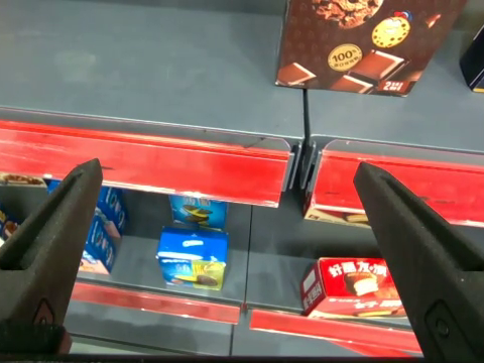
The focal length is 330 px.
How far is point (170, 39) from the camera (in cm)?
26.6
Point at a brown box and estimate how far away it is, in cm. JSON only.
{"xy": [360, 44], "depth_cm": 19.8}
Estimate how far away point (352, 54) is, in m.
0.204
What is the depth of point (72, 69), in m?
0.248
